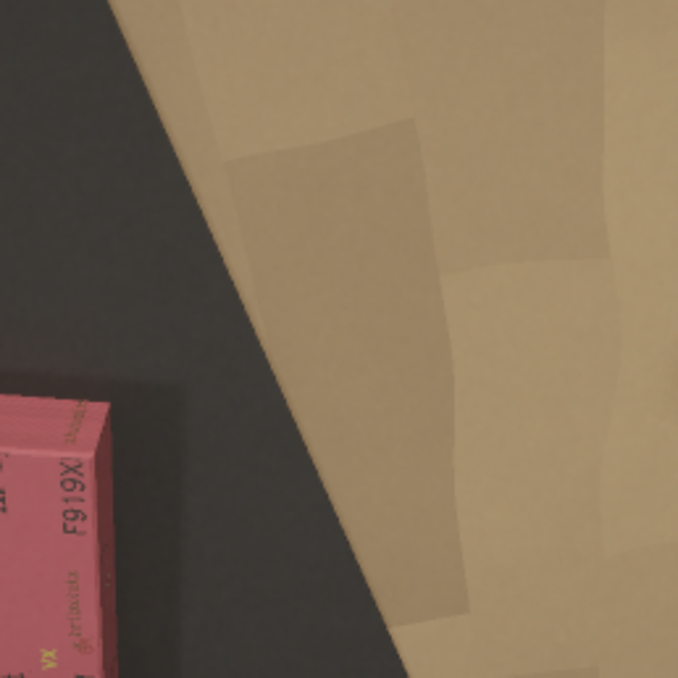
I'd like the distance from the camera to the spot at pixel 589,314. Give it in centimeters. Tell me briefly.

The spot at pixel 589,314 sits about 20.5 centimetres away.

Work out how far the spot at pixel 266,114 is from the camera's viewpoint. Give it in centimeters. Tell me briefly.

The depth is 18.4 centimetres.

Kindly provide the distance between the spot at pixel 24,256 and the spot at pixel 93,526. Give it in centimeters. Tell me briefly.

Roughly 5.7 centimetres in a straight line.

